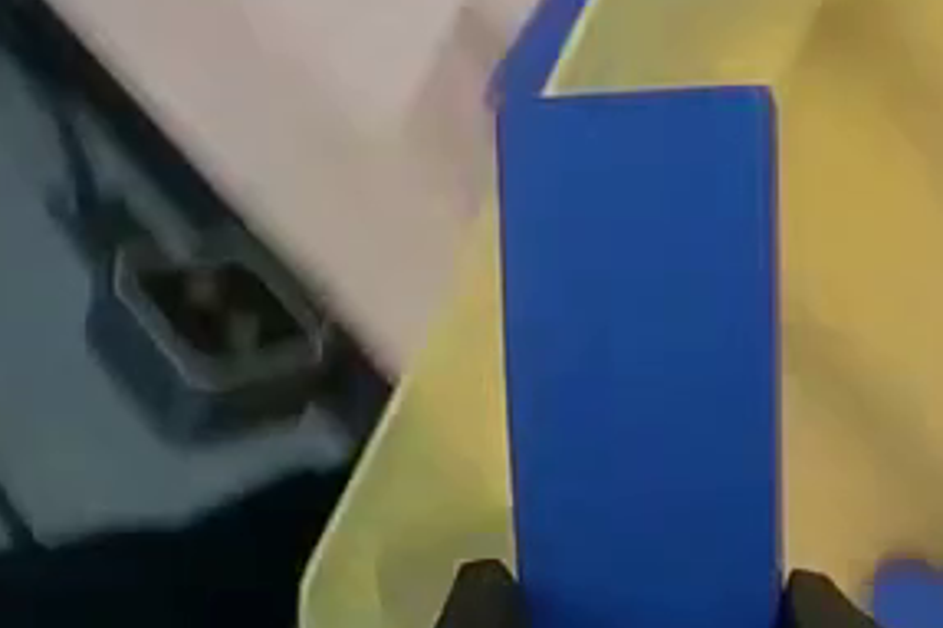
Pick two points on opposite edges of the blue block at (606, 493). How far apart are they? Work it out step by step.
Real size ≈ 2.3 cm
Endpoints: (514, 495), (777, 490)
Size in pixels = √((777 − 514)² + (495 − 490)²) = 263 px
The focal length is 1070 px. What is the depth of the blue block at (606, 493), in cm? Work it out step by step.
Depth = focal length × real size / size in pixels = 1070 × 2.3 / 263 = 9.4 cm
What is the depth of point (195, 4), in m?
0.306
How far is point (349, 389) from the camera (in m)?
0.294
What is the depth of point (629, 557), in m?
0.094
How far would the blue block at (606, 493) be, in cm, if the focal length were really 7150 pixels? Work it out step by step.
Depth = focal length × real size / size in pixels = 7150 × 2.3 / 263 = 62.5 cm
